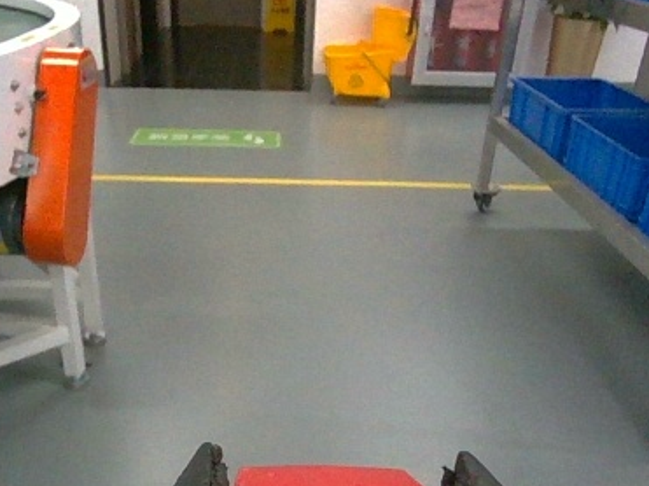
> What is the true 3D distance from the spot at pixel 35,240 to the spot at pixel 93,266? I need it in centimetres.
approximately 50.8 centimetres
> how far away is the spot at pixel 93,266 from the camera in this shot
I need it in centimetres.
approximately 188.6 centimetres
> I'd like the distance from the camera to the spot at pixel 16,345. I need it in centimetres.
approximately 160.9 centimetres
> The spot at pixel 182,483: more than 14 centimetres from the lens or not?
no
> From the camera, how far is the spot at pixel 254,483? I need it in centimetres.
approximately 9.4 centimetres
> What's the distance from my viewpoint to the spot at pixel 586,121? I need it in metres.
approximately 2.343 metres
